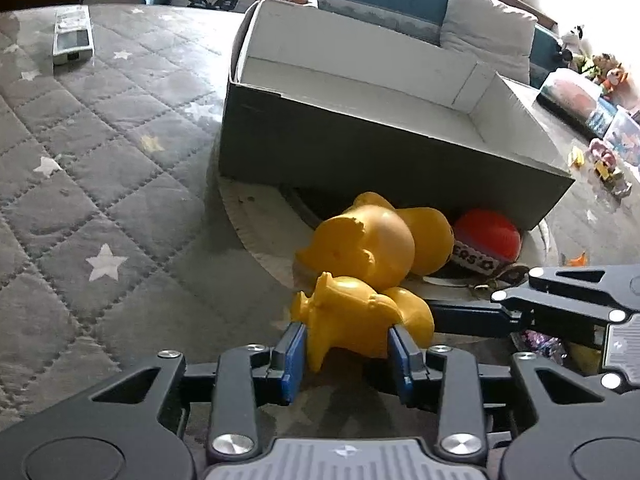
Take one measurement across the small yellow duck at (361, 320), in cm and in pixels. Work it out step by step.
True size ≈ 3.6 cm
Opposite edges: (353, 276), (369, 358)
Size in pixels = √((369 − 353)² + (358 − 276)²) = 84 px
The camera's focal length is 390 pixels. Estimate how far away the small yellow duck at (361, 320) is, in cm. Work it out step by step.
Depth = focal length × true size ÷ size in pixels = 390 × 3.6 ÷ 84 = 16.7 cm
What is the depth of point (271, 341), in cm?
18.6
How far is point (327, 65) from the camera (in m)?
0.384
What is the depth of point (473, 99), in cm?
43.1
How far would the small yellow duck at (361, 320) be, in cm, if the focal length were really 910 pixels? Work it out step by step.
Depth = focal length × true size ÷ size in pixels = 910 × 3.6 ÷ 84 = 39.0 cm
